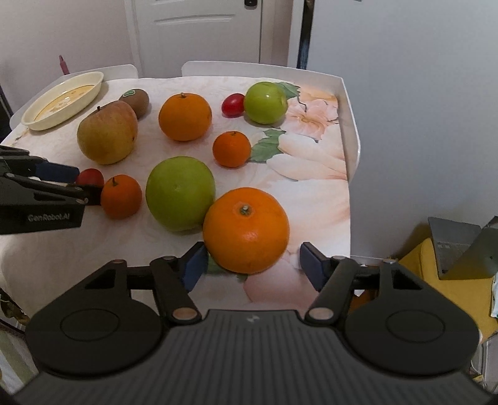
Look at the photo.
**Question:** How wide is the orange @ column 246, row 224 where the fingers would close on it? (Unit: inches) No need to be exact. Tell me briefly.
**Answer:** 2 inches wide.

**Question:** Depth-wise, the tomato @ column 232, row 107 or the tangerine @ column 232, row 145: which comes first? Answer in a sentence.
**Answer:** The tangerine is nearer.

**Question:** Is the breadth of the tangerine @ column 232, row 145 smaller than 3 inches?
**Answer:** Yep.

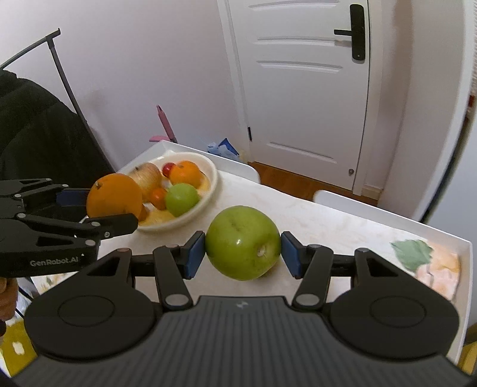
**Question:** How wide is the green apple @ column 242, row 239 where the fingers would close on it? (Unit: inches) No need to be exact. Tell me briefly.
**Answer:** 2 inches wide.

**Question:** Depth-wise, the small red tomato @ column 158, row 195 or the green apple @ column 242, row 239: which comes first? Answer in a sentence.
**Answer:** The green apple is nearer.

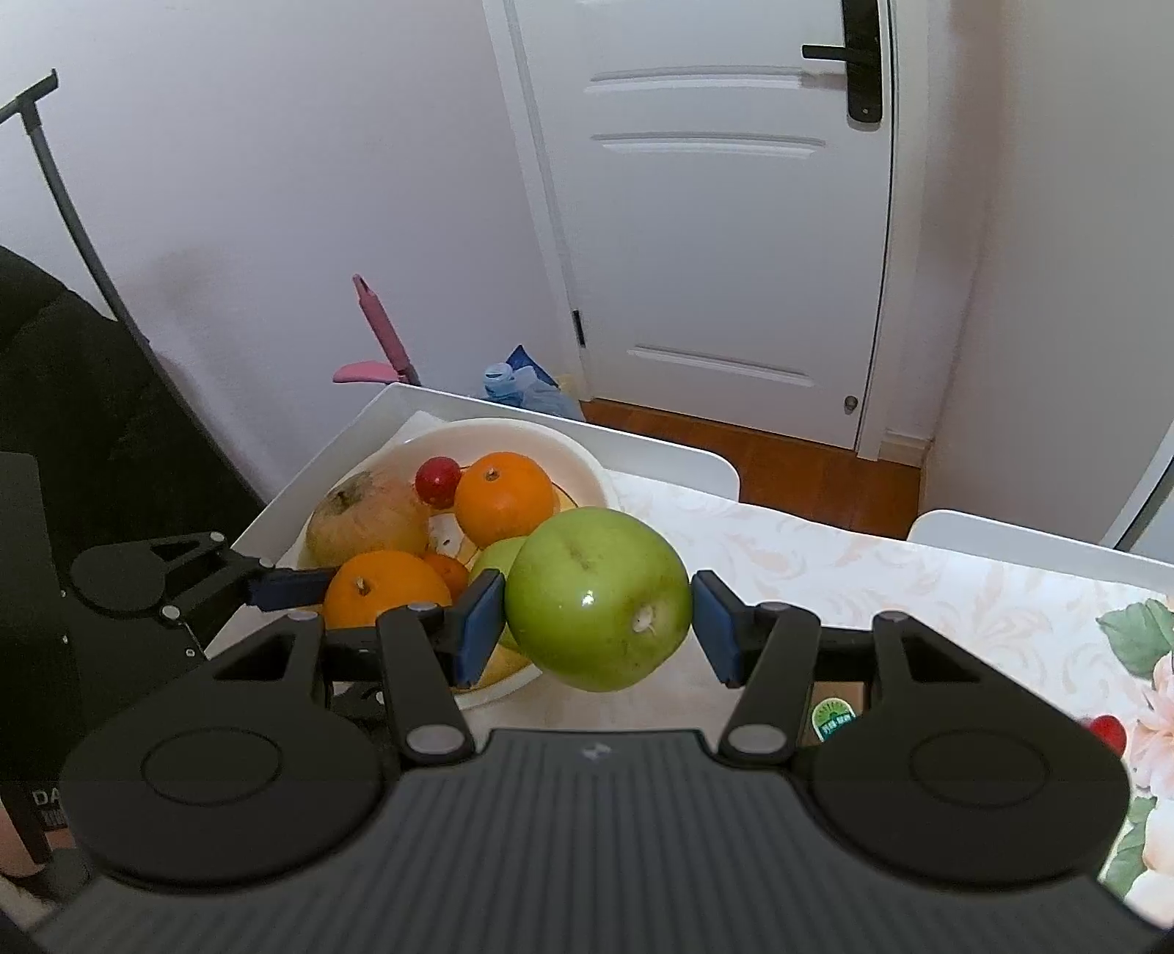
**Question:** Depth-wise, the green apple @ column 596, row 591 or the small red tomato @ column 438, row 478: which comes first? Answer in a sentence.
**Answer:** The green apple is nearer.

